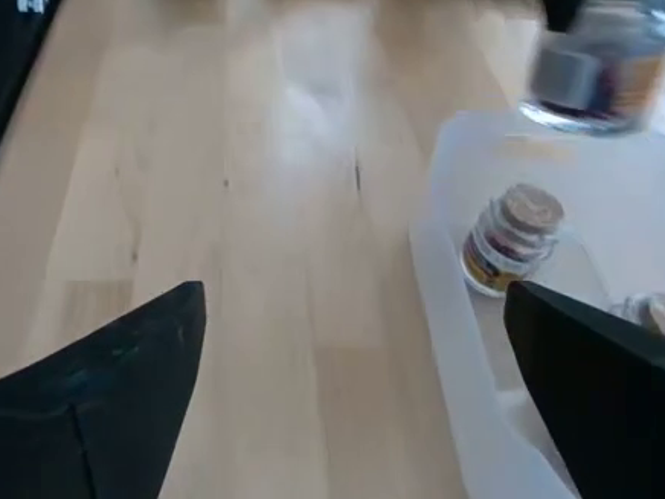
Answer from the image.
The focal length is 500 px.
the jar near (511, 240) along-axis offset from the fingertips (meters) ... 0.135
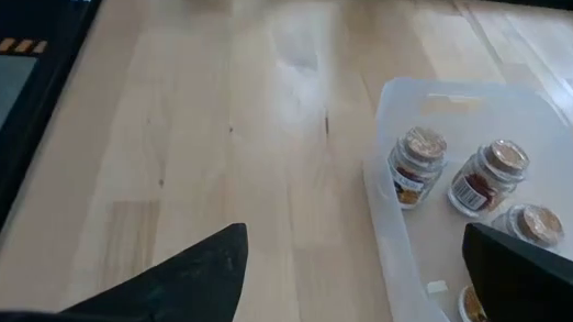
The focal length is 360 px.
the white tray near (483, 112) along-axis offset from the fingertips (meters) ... 0.212
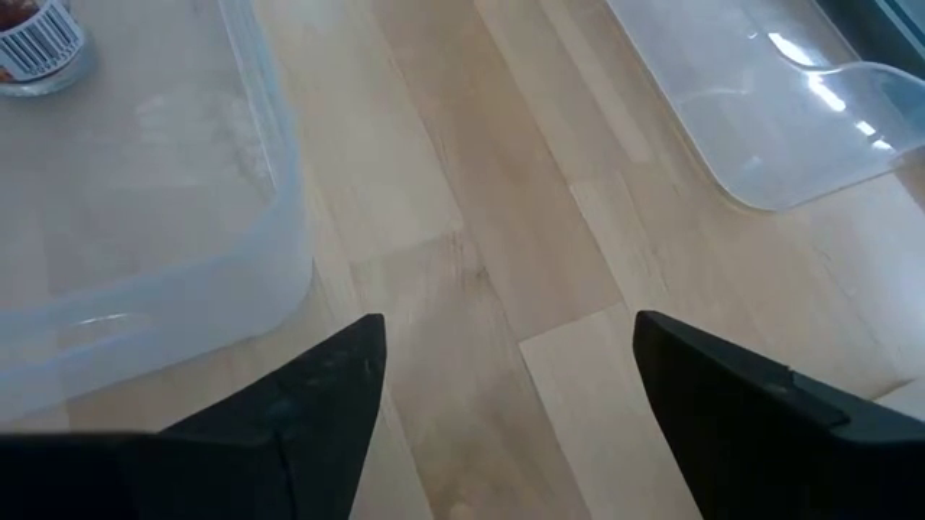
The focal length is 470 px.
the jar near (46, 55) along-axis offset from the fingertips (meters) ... 0.084
